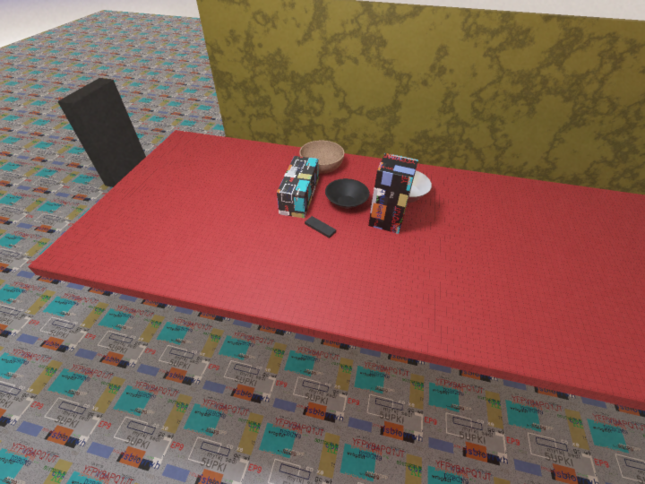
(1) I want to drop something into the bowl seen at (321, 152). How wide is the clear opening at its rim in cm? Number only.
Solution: 11.0
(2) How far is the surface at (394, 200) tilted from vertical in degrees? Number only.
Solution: 0
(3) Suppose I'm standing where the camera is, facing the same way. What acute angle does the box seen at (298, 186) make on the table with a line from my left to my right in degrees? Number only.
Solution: 78
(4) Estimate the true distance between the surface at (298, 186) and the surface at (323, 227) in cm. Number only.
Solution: 10.4
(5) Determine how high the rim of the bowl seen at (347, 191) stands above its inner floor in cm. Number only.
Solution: 2.8
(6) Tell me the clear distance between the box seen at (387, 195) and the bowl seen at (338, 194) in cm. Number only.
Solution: 1.9
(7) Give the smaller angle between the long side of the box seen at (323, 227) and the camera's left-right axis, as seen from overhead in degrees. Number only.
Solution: 39
